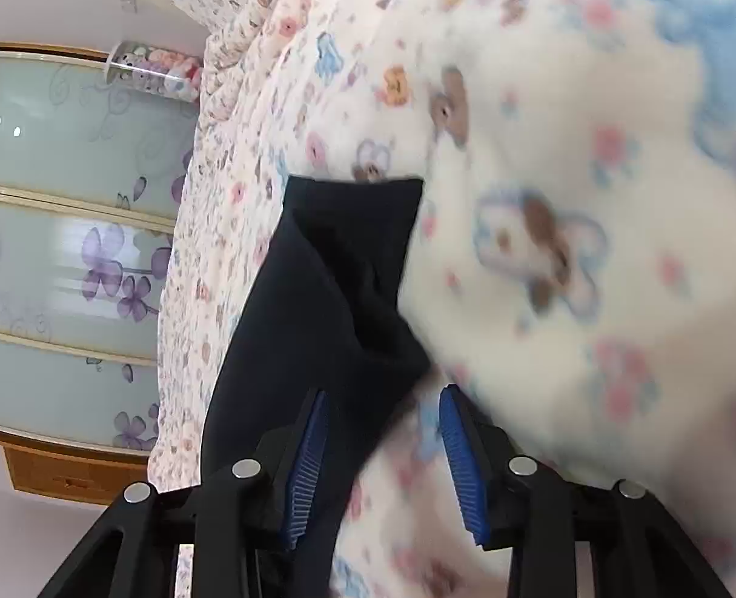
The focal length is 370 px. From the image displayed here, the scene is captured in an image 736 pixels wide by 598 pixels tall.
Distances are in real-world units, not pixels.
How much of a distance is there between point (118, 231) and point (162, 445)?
137.1 centimetres

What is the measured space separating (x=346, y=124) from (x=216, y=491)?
0.643ft

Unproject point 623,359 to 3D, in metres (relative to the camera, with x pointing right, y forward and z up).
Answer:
(0.058, 0.071, -0.014)

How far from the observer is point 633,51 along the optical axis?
6.3 cm

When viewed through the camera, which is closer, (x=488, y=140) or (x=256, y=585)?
(x=256, y=585)

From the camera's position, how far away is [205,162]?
87.1 centimetres

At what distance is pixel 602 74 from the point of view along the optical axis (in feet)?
0.236

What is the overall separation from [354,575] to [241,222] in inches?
14.93

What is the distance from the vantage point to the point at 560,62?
0.082m

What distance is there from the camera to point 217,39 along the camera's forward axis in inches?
28.17

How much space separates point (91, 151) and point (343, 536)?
91.45 inches

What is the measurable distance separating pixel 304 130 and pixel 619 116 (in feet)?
0.747

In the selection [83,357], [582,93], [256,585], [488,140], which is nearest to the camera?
[256,585]

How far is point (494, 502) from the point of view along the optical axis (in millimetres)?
63

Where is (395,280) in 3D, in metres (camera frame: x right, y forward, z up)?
(0.011, 0.142, 0.007)

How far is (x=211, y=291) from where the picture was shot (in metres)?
0.476

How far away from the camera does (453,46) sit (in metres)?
0.121

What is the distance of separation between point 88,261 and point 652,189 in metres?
2.380

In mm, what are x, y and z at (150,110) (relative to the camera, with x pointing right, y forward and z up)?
(-1260, 1690, 1080)

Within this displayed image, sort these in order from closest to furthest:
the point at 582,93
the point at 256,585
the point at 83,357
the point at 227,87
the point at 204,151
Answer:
the point at 256,585 < the point at 582,93 < the point at 227,87 < the point at 204,151 < the point at 83,357

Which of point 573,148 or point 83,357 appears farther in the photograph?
point 83,357

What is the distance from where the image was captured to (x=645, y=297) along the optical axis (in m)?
0.067
